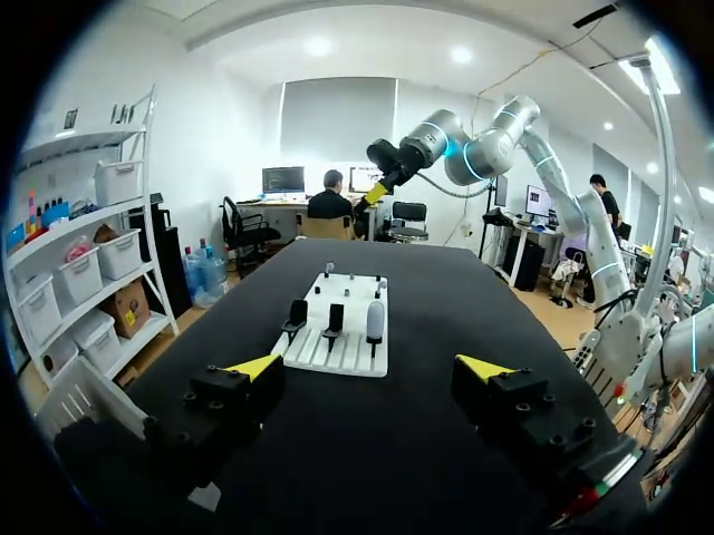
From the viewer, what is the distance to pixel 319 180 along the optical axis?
9.529 ft

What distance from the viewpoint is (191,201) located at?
1.735 m

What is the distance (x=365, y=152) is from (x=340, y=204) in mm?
1421

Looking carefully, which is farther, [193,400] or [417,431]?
[417,431]

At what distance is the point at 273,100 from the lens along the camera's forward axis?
249.6 centimetres

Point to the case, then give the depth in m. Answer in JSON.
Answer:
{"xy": [377, 321], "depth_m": 0.300}

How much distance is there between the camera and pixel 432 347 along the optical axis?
0.333m

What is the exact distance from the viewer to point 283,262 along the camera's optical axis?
2.082ft

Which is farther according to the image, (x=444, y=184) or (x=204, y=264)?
(x=444, y=184)

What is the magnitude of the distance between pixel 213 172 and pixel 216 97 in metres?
0.900

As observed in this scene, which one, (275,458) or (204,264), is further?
(204,264)

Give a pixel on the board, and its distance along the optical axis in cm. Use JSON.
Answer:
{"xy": [334, 348], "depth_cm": 31.2}

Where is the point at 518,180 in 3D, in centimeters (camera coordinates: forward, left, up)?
(252.9, -202.6, 124.6)

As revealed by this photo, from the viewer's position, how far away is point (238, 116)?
208.8 cm

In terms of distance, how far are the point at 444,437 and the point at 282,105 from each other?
12.001 feet

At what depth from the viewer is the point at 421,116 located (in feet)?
8.191

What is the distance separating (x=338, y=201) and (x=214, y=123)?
5.838 ft

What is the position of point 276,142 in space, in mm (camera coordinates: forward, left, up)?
(2731, 1279, 1811)

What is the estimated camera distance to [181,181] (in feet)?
5.055
